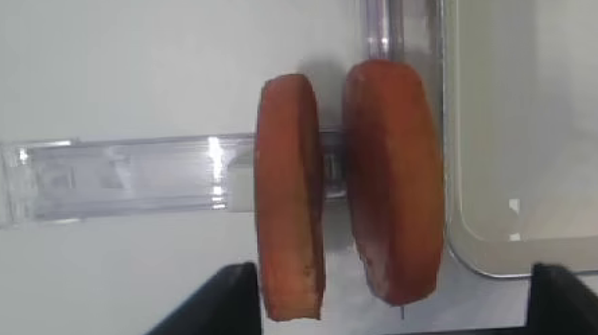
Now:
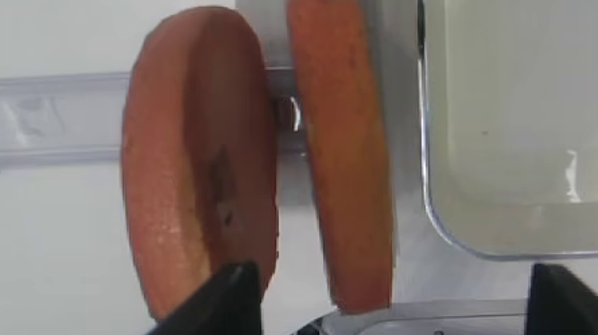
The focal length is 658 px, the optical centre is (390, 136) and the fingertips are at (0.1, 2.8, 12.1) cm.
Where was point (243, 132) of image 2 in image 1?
[317, 166]
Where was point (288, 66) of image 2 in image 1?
[334, 129]
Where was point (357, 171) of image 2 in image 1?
[422, 172]
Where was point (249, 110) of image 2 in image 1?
[317, 153]
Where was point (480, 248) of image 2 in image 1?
[486, 269]
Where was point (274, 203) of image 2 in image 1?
[321, 243]
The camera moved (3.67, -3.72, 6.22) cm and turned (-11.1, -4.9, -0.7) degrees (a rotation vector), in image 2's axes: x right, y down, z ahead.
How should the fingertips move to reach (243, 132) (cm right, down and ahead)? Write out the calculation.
Same point in image 1: (317, 166)
Lens distortion: small
Without the rotation = (317, 166) rotated by (11.1, 4.9, 0.7) degrees = (374, 37)
Parallax in x = 374 - 243 = 131 px
Pixels from centre = 374 - 390 = -16 px
Depth = (focal length * move right - pixels from centre * move ahead) / parallax = (658 * 3.67 - (-16) * 6.22) / 131 = (2414.86 - (-99.52)) / 131 = 2514.38 / 131 = 19.2 cm
Right of the camera = (x - centre x) * depth / focal length = (243 - 390) * 19.2 / 658 = -4.3 cm
Down from the camera = (y - centre y) * depth / focal length = (132 - 136) * 19.2 / 658 = -0.1 cm
From the fingertips = (right, down, depth) - fingertips = (-4.3, -0.1, 19.2) - (0.1, 2.8, 12.1) = (-4.4, -2.9, 7.1) cm
Between the fingers? no
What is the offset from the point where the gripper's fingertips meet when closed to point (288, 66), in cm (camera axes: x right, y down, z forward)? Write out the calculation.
Same point in image 1: (334, 129)
Lens distortion: small
Without the rotation = (334, 129) rotated by (11.1, 4.9, 0.7) degrees = (391, -1)
Parallax in x = 391 - 288 = 103 px
Pixels from centre = 391 - 390 = 1 px
Depth = (focal length * move right - pixels from centre * move ahead) / parallax = (658 * 3.67 - 1 * 6.22) / 103 = (2414.86 - 6.22) / 103 = 2408.64 / 103 = 23.4 cm
Right of the camera = (x - centre x) * depth / focal length = (288 - 390) * 23.4 / 658 = -3.6 cm
Down from the camera = (y - centre y) * depth / focal length = (66 - 136) * 23.4 / 658 = -2.5 cm
From the fingertips = (right, down, depth) - fingertips = (-3.6, -2.5, 23.4) - (0.1, 2.8, 12.1) = (-3.7, -5.3, 11.3) cm
Between the fingers? no
